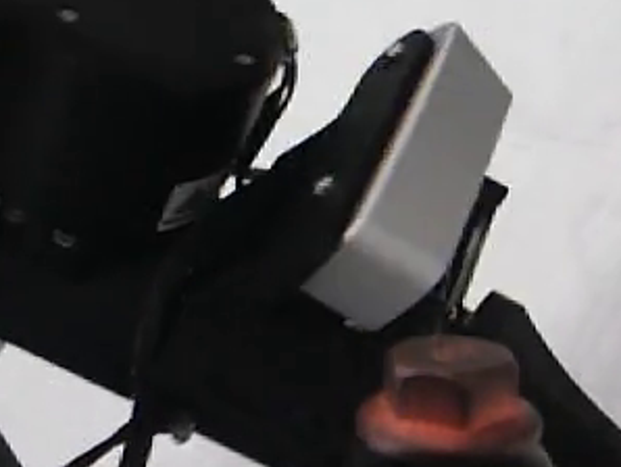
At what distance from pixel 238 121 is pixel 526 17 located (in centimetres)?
34.3

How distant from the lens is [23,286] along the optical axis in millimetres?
242

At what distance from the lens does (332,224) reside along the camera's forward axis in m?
0.189

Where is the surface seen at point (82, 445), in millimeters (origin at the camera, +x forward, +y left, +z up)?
(614, 129, -121)

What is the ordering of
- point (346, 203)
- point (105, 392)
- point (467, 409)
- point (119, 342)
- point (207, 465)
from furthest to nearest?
point (105, 392) > point (207, 465) > point (119, 342) > point (346, 203) > point (467, 409)

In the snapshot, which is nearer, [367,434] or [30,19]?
[367,434]

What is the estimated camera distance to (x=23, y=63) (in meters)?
0.203

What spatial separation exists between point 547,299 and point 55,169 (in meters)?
0.270

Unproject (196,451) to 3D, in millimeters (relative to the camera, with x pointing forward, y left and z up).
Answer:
(543, 57, -112)

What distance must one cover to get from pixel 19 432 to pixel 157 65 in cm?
51.3

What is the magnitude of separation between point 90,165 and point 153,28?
0.030m

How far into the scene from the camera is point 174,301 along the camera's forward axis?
0.226 meters

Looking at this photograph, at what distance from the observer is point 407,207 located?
0.612ft

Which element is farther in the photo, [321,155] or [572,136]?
[572,136]

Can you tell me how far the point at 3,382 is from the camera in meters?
0.709

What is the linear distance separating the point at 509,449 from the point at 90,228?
137 millimetres

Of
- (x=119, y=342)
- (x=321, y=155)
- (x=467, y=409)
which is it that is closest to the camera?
(x=467, y=409)

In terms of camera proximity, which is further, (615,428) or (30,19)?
(615,428)

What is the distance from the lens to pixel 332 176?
0.199 metres

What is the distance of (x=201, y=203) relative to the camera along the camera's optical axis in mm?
233

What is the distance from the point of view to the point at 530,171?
472 millimetres

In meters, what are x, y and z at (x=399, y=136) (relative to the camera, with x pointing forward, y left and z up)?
(0.192, -0.017, 0.018)

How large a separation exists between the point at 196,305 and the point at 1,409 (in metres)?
0.510
